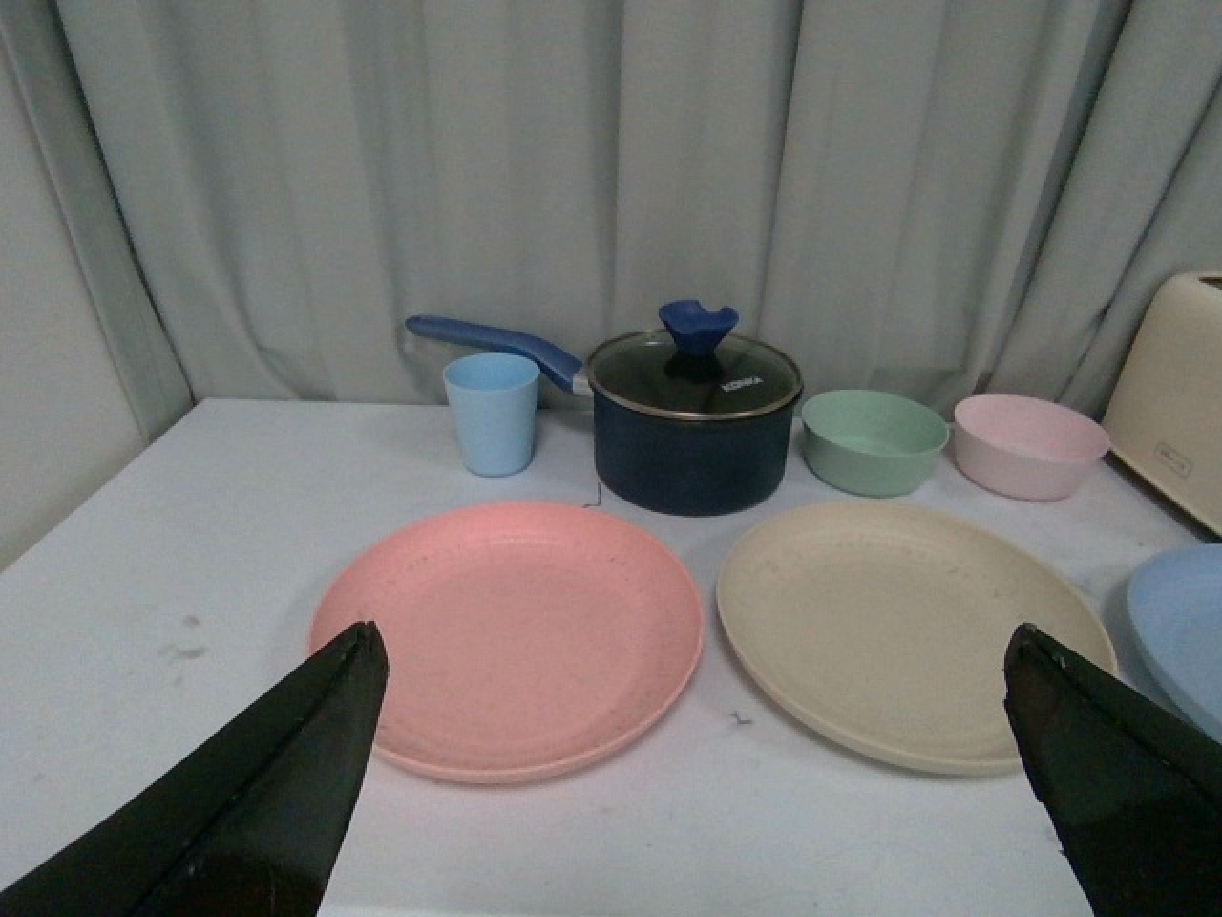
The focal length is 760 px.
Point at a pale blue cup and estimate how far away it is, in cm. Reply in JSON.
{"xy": [489, 386], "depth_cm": 63.5}
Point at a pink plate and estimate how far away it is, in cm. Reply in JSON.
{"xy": [541, 625], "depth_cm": 46.9}
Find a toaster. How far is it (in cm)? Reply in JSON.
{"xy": [1165, 409], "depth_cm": 60.5}
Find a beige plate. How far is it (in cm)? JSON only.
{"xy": [871, 616], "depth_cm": 48.1}
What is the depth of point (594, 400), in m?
0.586
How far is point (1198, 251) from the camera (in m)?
0.602
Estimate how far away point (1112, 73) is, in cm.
54.8
